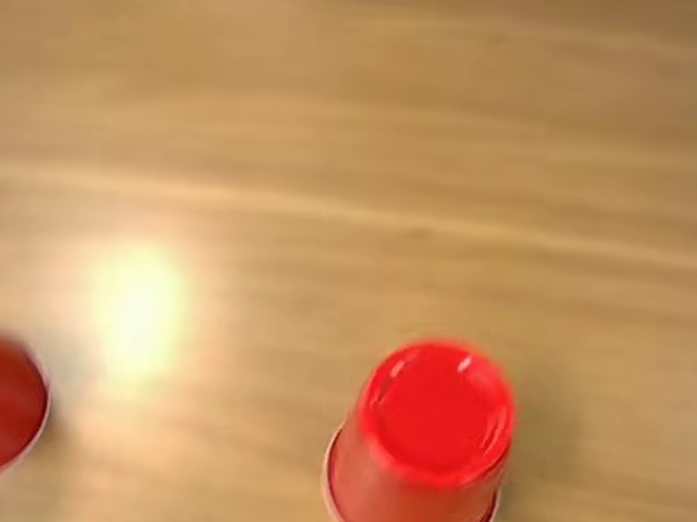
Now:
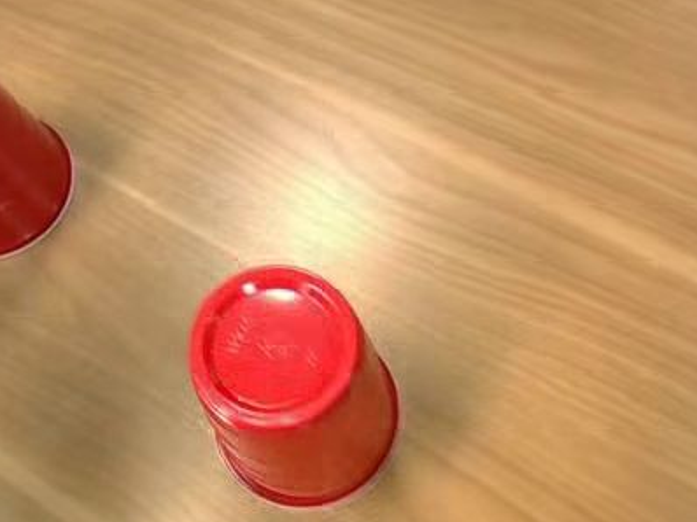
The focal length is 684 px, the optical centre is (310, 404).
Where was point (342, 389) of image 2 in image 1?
out of view
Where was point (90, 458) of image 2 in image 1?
out of view
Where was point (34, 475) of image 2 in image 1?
out of view
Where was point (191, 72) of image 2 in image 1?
out of view
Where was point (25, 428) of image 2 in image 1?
out of view
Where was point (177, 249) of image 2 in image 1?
out of view
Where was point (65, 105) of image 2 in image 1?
out of view
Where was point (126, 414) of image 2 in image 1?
out of view
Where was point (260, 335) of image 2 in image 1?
out of view
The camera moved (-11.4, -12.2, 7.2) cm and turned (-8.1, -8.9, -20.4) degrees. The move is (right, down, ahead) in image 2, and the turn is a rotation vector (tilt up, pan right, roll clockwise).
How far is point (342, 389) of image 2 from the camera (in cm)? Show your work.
In image 1: out of view, so can't triangulate
Depth ≈ 23.6 cm
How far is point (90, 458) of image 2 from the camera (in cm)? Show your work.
In image 1: out of view, so can't triangulate
Depth ≈ 35.6 cm
